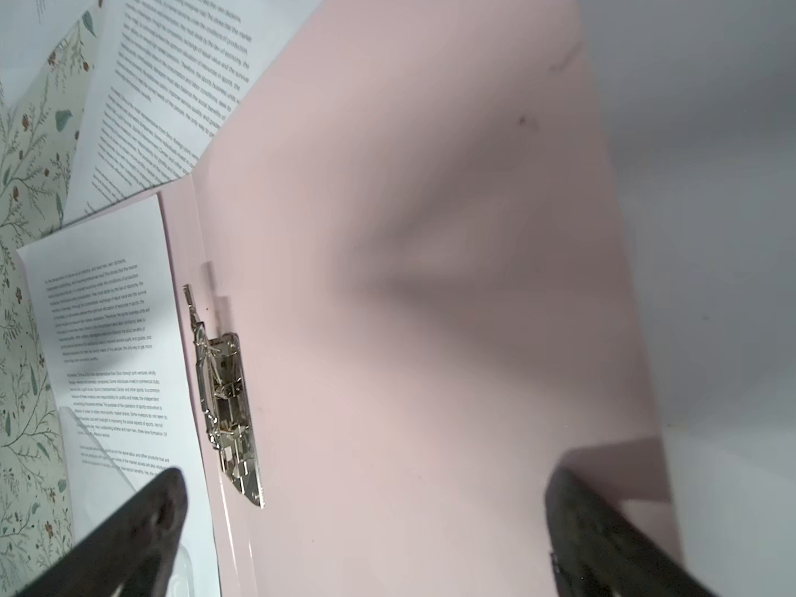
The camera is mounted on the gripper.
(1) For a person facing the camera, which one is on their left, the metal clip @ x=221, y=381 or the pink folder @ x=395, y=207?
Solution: the pink folder
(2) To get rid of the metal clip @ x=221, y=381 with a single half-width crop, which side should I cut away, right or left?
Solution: left
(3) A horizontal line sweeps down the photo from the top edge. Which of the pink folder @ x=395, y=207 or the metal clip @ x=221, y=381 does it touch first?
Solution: the pink folder
